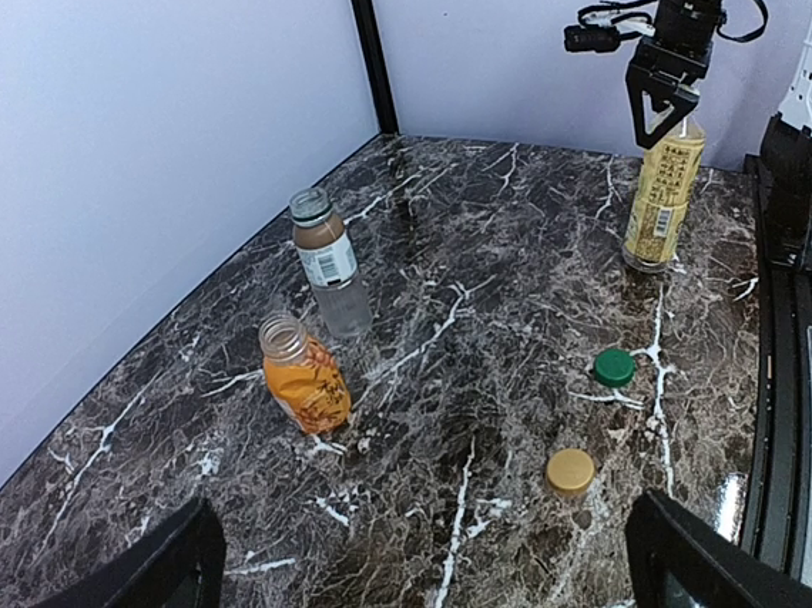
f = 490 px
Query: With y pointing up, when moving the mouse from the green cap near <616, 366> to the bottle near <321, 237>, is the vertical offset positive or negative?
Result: positive
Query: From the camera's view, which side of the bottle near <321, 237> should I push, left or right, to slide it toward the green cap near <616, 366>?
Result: left
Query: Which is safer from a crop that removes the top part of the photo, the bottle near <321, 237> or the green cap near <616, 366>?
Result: the green cap
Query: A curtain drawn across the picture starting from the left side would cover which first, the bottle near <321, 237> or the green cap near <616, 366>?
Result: the bottle
